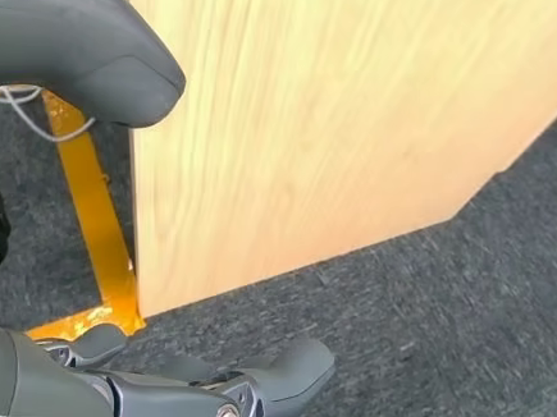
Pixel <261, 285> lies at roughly 885 millimetres from the camera.
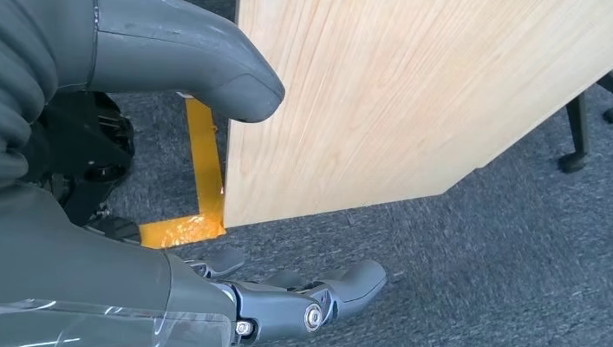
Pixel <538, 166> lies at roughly 1110 millimetres from the camera.
